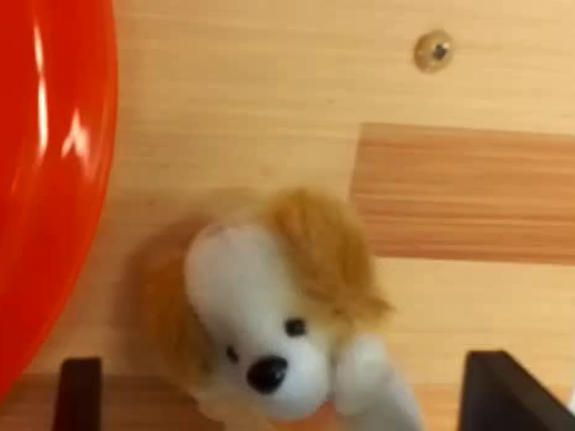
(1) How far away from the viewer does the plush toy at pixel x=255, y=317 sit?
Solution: Roughly 175 mm.
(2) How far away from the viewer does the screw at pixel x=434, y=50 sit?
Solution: Roughly 186 mm.
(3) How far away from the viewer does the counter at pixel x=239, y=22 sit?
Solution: Roughly 175 mm.
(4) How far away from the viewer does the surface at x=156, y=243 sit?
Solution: Roughly 182 mm.
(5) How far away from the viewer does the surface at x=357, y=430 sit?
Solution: Roughly 186 mm.
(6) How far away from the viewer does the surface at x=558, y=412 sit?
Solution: Roughly 146 mm.
